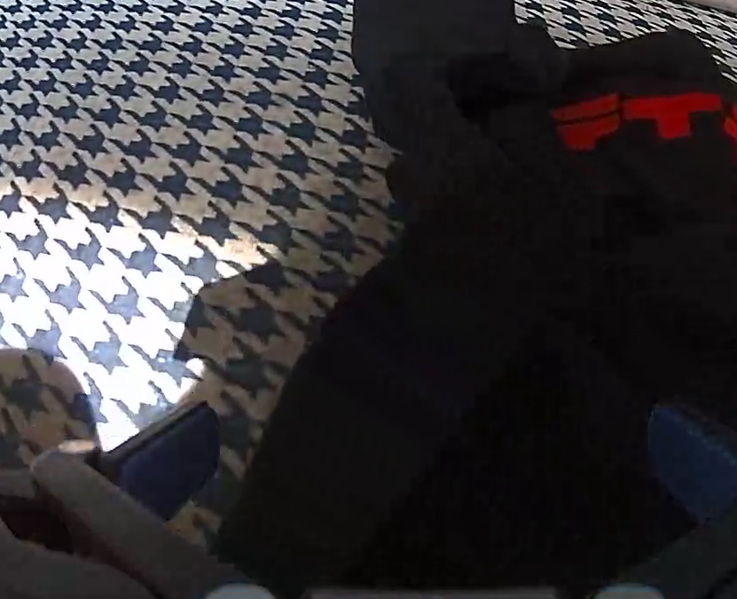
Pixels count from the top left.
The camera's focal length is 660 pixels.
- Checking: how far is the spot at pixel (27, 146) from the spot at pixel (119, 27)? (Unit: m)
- 0.117 meters
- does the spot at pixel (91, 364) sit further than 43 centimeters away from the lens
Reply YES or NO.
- NO
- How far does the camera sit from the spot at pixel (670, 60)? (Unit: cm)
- 29.0 centimeters
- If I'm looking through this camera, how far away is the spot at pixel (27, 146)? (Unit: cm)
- 28.8 centimeters
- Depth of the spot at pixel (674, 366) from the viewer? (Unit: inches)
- 8.2 inches
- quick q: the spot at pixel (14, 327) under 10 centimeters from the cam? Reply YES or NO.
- NO
